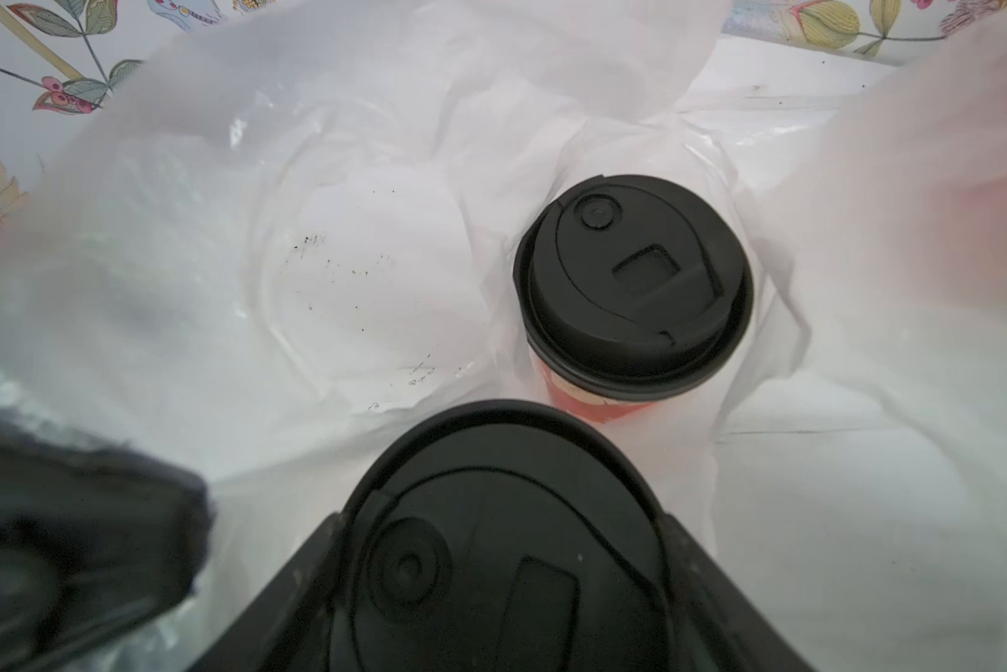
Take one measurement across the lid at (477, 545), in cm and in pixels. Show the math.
Real size ≈ 6.6 cm
Edge pixels: (346, 545), (660, 545)
Size in the image = 660 − 346 = 314 px
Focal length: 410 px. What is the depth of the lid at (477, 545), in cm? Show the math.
Depth = focal length × real size / size in the image = 410 × 6.6 / 314 = 8.6 cm
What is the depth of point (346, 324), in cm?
36.2
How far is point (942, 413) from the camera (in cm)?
27.4
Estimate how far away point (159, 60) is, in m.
0.453
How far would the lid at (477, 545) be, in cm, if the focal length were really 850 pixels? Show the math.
Depth = focal length × real size / size in the image = 850 × 6.6 / 314 = 17.9 cm
